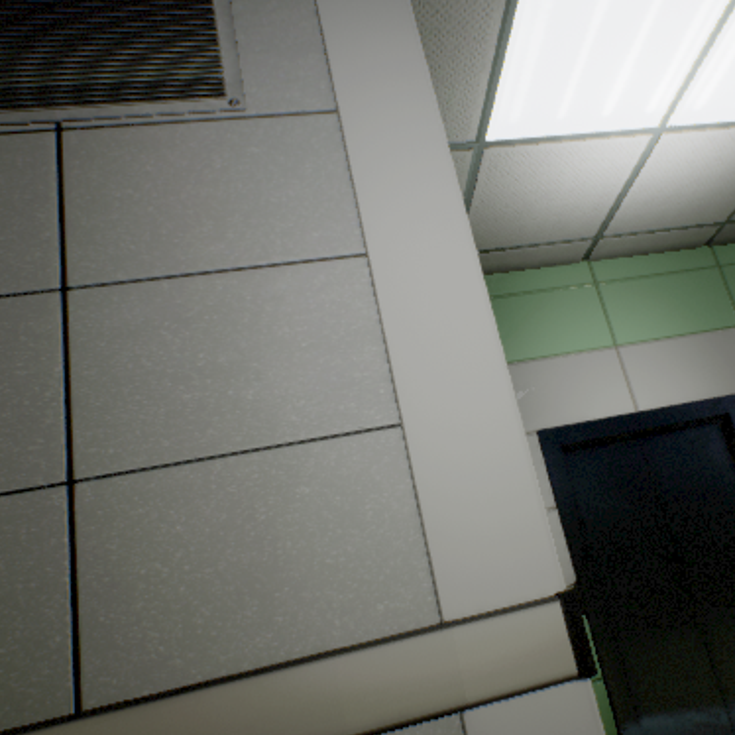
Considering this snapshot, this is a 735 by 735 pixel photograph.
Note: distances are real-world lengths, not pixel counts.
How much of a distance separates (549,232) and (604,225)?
1.29 ft

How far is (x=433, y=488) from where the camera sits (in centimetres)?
146

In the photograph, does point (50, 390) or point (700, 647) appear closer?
point (50, 390)

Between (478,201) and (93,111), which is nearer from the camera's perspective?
(93,111)

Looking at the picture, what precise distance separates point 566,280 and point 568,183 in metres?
0.97

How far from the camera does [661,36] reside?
2655 mm

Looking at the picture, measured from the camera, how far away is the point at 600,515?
12.5ft

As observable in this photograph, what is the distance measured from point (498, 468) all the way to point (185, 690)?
0.80 metres

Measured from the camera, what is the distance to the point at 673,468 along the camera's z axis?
3.92m

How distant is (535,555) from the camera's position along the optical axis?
1.39 meters

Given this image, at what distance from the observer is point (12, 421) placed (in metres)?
1.56

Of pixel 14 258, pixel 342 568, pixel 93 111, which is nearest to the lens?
pixel 342 568

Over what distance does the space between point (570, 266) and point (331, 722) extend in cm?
379

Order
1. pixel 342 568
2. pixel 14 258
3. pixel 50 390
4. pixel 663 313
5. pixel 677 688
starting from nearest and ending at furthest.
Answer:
pixel 342 568, pixel 50 390, pixel 14 258, pixel 677 688, pixel 663 313

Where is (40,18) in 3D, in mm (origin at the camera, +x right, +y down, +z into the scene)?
(-898, -982, 2022)

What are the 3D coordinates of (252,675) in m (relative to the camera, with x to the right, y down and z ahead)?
(-0.22, 0.63, 1.30)

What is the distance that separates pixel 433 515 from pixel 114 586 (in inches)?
27.2

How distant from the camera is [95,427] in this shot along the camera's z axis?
1553 millimetres

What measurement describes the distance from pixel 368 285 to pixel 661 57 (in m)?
2.09

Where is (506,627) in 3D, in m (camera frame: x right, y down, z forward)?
(0.31, 0.57, 1.32)

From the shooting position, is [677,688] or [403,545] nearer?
[403,545]

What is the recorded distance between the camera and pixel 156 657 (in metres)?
1.36

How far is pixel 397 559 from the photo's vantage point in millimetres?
1423
